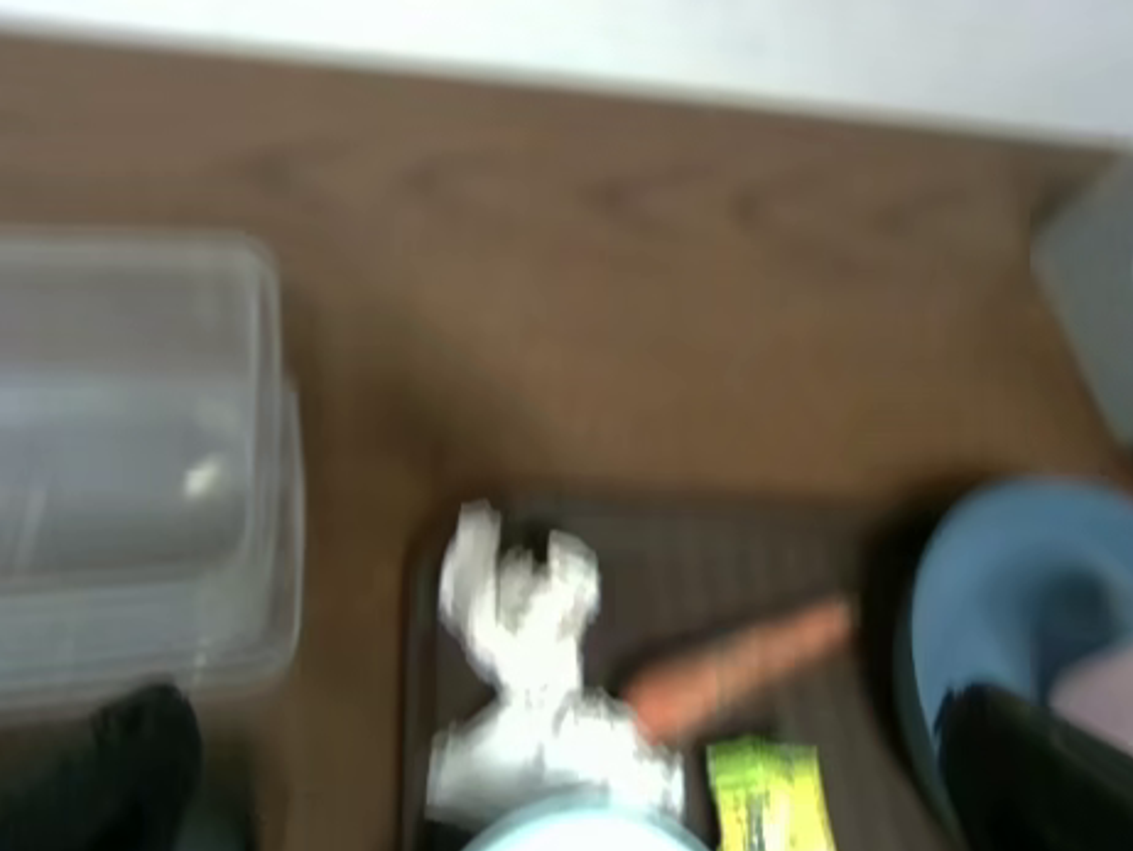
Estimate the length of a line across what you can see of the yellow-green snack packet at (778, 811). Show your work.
Physical size ~ 4.5 cm
Edges: (718, 817), (826, 807)
Size in pixels = sqrt((826 - 718)**2 + (817 - 807)**2) = 108 px
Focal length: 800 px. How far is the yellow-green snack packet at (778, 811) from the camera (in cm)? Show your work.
Distance from the camera = focal length * physical size / size in pixels = 800 * 4.5 / 108 = 33.3 cm
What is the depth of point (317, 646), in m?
0.33
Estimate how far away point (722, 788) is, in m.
0.32
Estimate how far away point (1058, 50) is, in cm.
55.2
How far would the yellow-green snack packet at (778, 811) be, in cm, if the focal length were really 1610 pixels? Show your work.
Distance from the camera = focal length * physical size / size in pixels = 1610 * 4.5 / 108 = 67.1 cm
